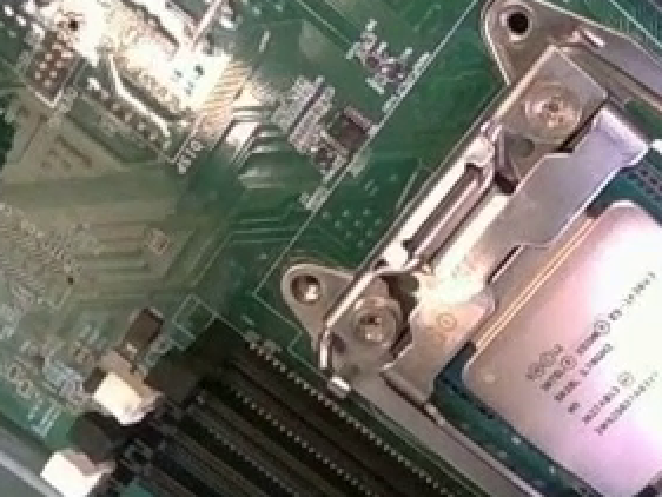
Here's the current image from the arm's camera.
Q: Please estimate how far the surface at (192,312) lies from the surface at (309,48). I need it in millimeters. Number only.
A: 52
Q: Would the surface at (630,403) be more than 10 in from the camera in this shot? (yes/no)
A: no
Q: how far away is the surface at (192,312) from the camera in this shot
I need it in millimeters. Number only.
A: 172
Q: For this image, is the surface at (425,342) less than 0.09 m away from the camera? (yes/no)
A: no
